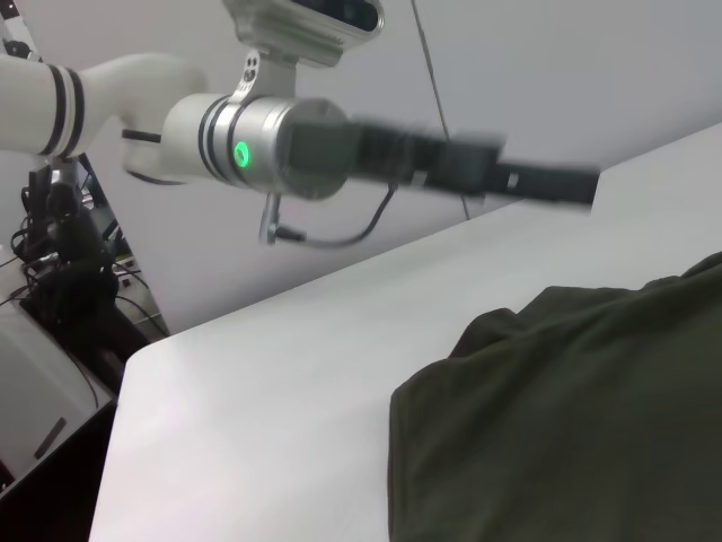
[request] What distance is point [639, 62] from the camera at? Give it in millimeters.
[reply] I'd say 862 millimeters.
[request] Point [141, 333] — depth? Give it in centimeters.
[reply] Point [141, 333] sits about 216.1 centimeters away.
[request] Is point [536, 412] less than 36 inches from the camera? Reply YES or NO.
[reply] YES
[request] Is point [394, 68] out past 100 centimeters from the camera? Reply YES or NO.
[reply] NO
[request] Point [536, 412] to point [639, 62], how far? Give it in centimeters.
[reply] roughly 58.8 centimeters
